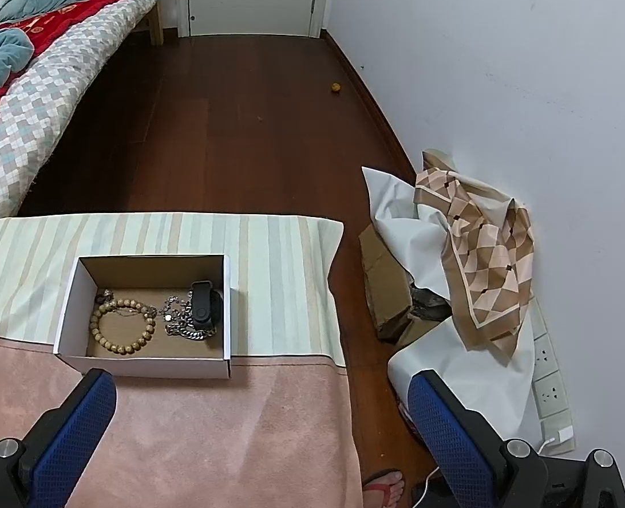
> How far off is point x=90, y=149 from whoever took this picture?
114.5 centimetres
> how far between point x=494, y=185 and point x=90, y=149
139.5 centimetres
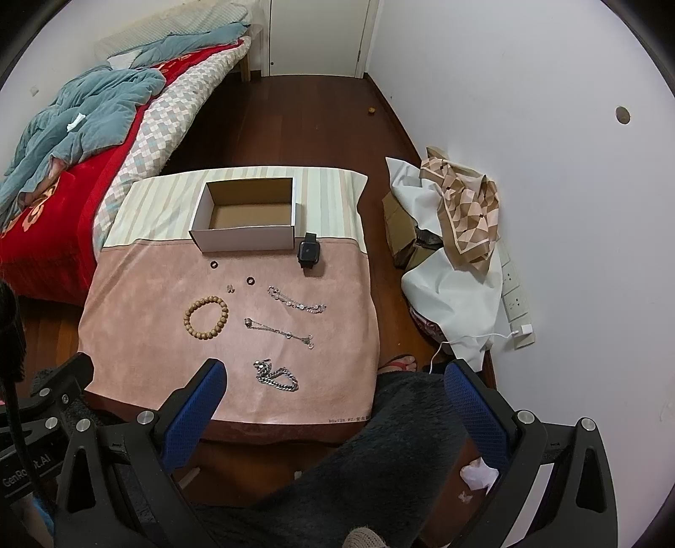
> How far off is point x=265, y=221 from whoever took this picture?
48.3 centimetres
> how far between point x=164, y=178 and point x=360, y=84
206.3 centimetres
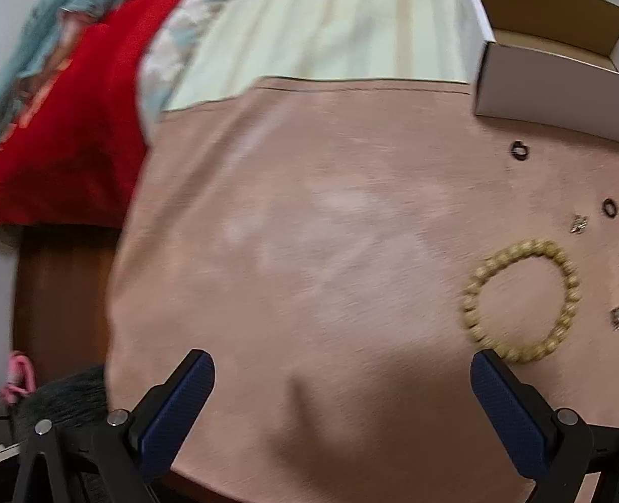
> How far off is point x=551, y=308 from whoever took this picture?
13.8 centimetres
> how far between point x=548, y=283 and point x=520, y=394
10.9 centimetres
